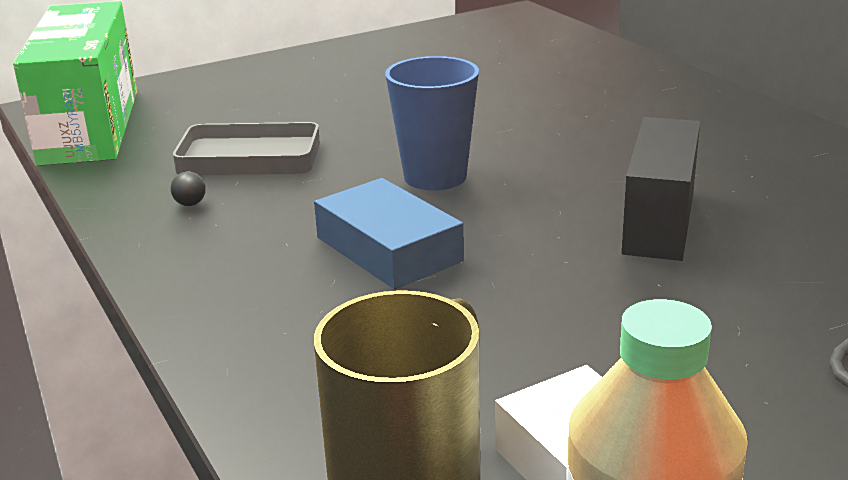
Q: Which has more distance from the camera: pixel (354, 45) or the box seen at (77, 83)?
A: pixel (354, 45)
Q: Nearer to camera: the block seen at (389, 232), or the mug seen at (401, 409)?
A: the mug
Q: Which one is more distant from the lens: pixel (586, 378) or the tray seen at (248, 148)?
A: the tray seen at (248, 148)
Q: Estimate the distance from the camera to pixel (387, 256). [millimetres]
A: 678 mm
Q: What's the depth of pixel (648, 205) in this frame, in millimetres?
A: 693 mm
Q: Which is nearer to us in this shot, pixel (235, 62) or pixel (332, 216)?
A: pixel (332, 216)
Q: quick q: pixel (713, 459) under 900 mm from the cam? (yes/no)
A: yes
